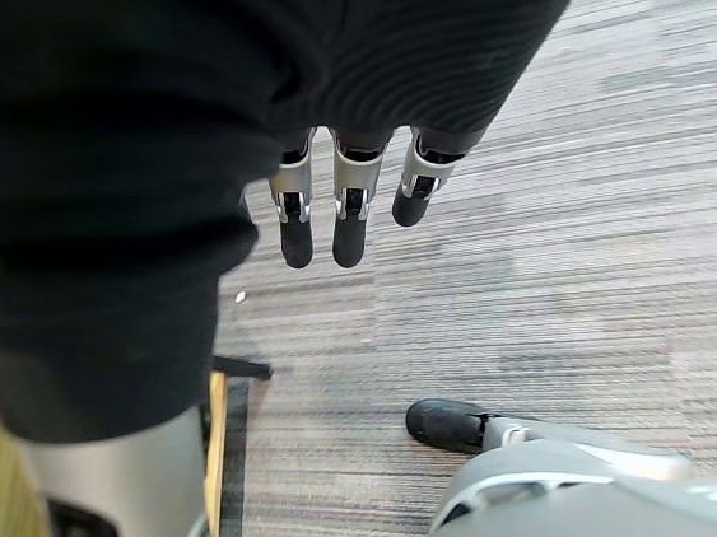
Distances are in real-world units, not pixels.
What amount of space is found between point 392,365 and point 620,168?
425mm

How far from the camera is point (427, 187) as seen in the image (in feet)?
0.494

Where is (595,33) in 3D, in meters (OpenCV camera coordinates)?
(0.375, -0.374, 0.644)

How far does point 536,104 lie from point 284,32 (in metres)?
0.693

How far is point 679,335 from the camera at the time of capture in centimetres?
49.1

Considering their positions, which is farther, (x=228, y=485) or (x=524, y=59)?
(x=228, y=485)

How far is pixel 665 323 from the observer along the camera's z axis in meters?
0.499

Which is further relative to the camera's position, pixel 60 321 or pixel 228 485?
pixel 228 485

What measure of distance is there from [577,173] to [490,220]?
0.135 m

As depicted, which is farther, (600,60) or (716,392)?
(600,60)

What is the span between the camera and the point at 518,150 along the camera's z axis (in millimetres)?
618

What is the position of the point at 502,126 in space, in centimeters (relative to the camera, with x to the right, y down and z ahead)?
(22.8, -22.7, 63.8)

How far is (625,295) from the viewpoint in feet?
1.705

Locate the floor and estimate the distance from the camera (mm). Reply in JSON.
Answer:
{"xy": [594, 213], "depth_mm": 561}

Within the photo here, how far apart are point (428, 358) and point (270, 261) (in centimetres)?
31.8

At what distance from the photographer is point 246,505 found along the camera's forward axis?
0.562 metres

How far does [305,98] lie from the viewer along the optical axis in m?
0.062

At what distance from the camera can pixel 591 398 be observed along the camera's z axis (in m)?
0.495
